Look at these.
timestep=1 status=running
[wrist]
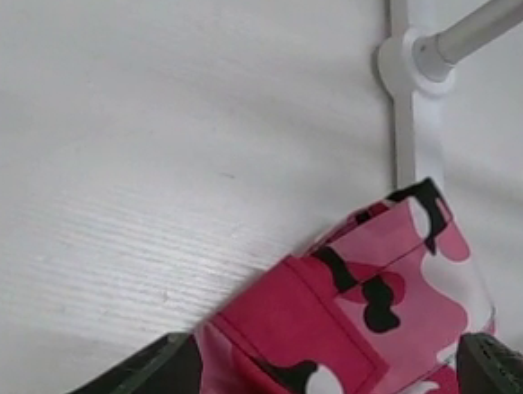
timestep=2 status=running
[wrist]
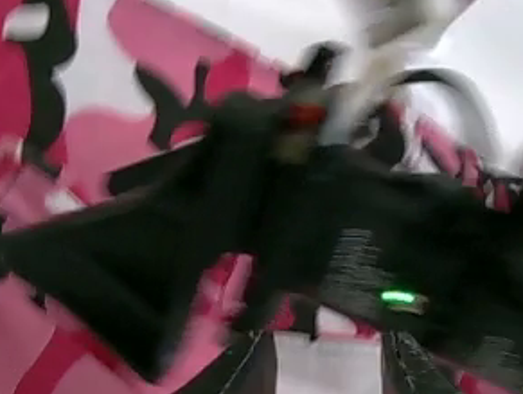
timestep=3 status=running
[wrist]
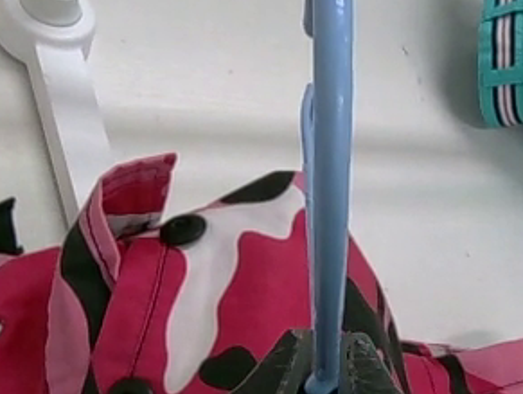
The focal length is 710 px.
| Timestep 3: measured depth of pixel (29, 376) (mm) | 281 |
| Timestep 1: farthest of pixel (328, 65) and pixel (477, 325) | pixel (328, 65) |
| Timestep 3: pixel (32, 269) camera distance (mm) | 317 |
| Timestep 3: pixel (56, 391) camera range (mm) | 262 |
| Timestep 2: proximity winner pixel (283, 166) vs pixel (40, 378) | pixel (283, 166) |
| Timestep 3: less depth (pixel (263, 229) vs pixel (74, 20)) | pixel (263, 229) |
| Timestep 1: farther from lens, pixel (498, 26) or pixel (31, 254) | pixel (498, 26) |
